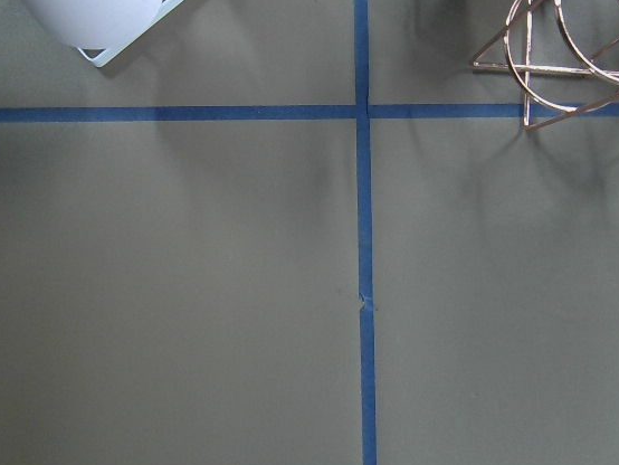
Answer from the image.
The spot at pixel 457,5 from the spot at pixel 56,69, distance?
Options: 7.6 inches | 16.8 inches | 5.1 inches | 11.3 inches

11.3 inches

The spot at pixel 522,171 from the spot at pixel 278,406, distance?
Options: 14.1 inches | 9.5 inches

9.5 inches

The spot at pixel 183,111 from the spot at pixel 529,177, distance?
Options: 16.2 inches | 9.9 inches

9.9 inches

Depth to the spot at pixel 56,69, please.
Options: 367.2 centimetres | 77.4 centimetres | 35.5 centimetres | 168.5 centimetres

35.5 centimetres

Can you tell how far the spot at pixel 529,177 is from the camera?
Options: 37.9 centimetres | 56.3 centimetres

37.9 centimetres

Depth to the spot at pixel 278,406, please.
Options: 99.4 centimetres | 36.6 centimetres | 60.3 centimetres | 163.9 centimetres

36.6 centimetres

